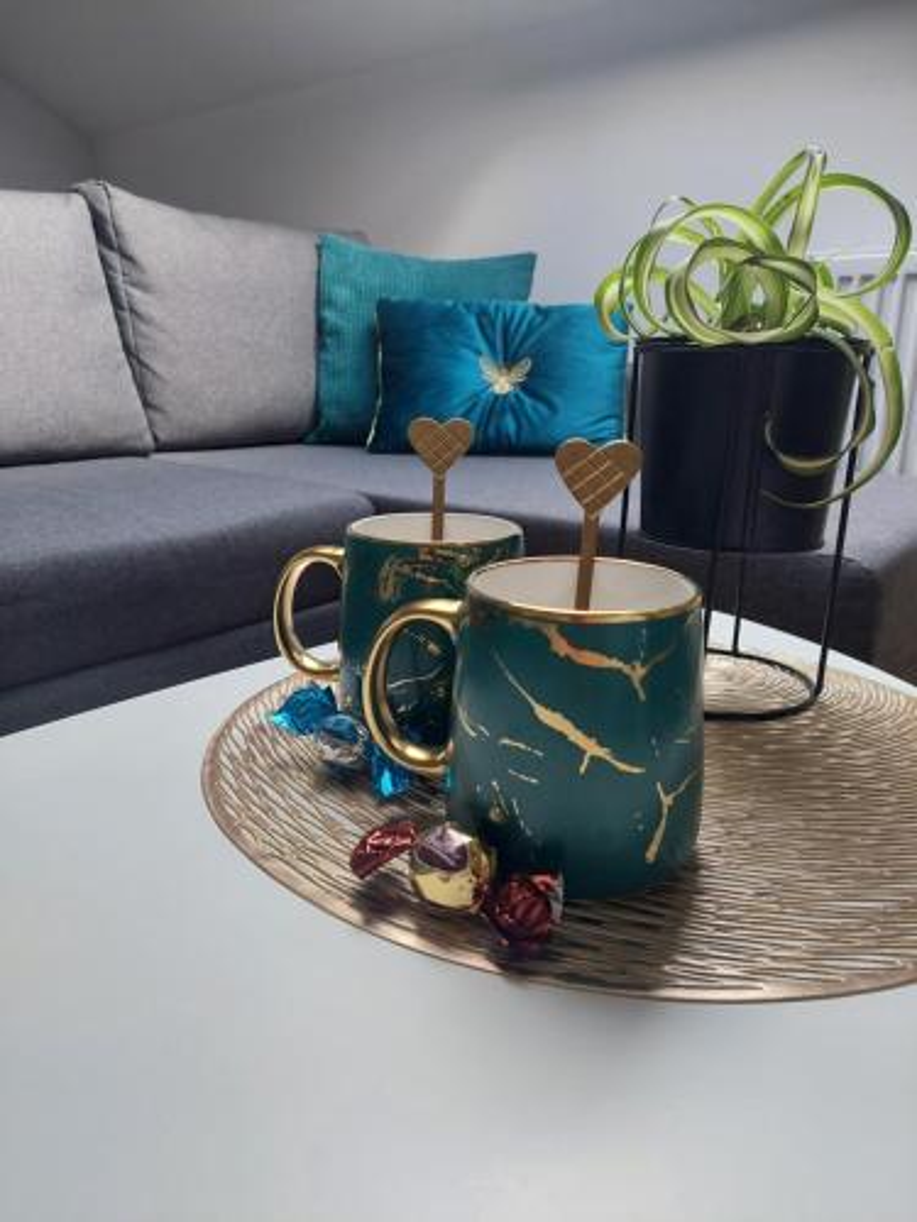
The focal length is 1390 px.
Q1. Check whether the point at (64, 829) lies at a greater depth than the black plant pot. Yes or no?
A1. No

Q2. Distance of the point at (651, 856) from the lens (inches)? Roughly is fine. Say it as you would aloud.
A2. Twenty-three inches

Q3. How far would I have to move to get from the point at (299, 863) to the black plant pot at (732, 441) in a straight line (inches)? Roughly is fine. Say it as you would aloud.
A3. Thirteen inches

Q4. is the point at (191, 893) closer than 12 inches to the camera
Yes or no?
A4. No

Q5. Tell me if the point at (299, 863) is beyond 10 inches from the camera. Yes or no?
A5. Yes

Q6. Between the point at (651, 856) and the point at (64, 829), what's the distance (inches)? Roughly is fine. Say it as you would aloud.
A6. Eleven inches

